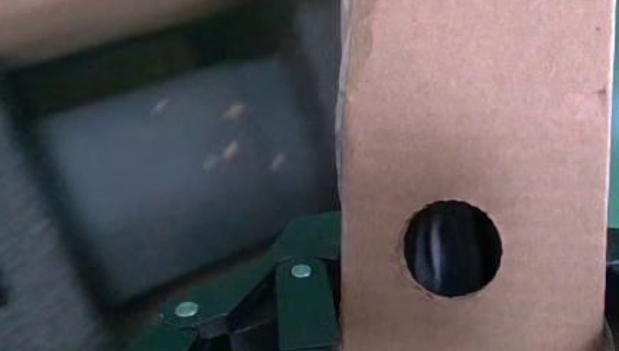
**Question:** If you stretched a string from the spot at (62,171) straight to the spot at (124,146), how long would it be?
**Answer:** Around 47 mm.

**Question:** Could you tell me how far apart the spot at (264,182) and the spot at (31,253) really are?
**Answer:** Best guess: 181 mm.

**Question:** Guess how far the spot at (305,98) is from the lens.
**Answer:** It's 536 mm away.

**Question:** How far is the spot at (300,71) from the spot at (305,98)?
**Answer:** I get 23 mm.

